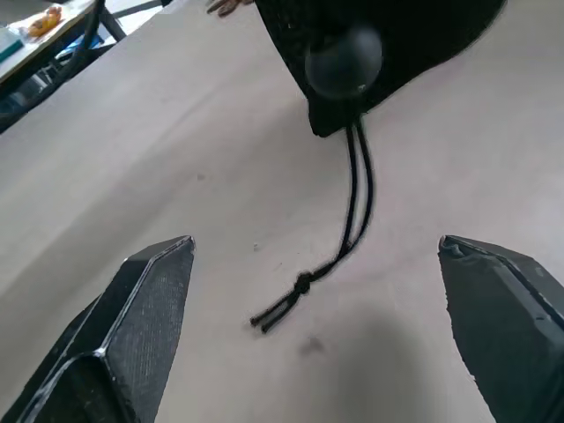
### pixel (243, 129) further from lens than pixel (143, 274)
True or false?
True.

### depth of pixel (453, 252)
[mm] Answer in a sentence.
Along the camera's viewing axis, pixel (453, 252) is 91 millimetres out.

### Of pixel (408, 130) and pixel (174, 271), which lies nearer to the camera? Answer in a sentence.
From the camera's viewpoint, the closer of pixel (408, 130) and pixel (174, 271) is pixel (174, 271).

